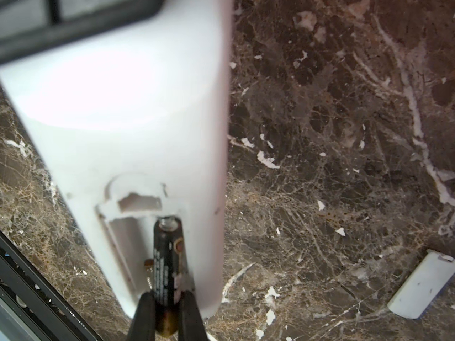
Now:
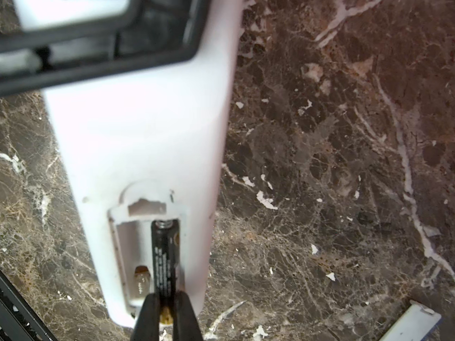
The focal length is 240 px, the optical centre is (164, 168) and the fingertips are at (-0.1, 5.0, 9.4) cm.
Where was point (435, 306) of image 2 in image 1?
out of view
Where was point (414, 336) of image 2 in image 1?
[433, 286]
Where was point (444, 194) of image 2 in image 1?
out of view
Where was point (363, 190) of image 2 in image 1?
[368, 139]
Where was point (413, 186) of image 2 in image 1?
[423, 130]
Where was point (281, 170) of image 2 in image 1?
[281, 127]
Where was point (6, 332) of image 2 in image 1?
[31, 309]
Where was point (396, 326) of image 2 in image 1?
[413, 276]
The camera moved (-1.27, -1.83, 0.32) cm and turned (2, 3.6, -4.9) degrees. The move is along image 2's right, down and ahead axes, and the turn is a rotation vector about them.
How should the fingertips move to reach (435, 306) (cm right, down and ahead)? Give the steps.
Same point in image 1: out of view, so can't triangulate
Depth ≈ 20.5 cm
Right of the camera ≈ 23.4 cm
Down from the camera ≈ 11.0 cm
Offset = (right, down, depth) − fingertips = (23.4, 11.0, 20.5) − (-0.1, 5.0, 9.4) = (23.5, 6.0, 11.1) cm
If I closed now, would that point be between the fingertips? no
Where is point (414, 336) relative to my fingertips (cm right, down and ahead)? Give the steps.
Same point in image 1: (433, 286)
Lens distortion: small, but non-square pixels can throw off triangulation
Depth ≈ 20.4 cm
Right of the camera ≈ 21.5 cm
Down from the camera ≈ 13.4 cm
Offset = (right, down, depth) − fingertips = (21.5, 13.4, 20.4) − (-0.1, 5.0, 9.4) = (21.6, 8.4, 11.0) cm
If I closed now, would that point be between the fingertips? no
